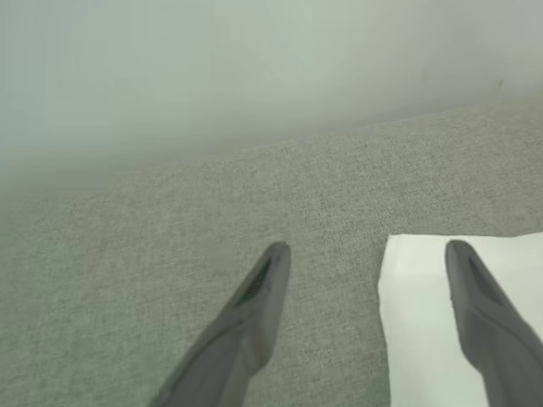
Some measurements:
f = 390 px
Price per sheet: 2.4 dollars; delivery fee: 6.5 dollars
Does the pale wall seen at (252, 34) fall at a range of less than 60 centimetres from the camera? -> Yes
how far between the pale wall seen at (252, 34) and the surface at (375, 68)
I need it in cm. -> 11.2 centimetres
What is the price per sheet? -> 2.4 dollars
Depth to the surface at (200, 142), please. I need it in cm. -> 38.3 centimetres
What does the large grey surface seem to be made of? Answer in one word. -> Fabric
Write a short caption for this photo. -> Gripper over a grey surface
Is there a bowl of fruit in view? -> No, there isn't one
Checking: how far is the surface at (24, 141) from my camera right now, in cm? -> 35.9 centimetres
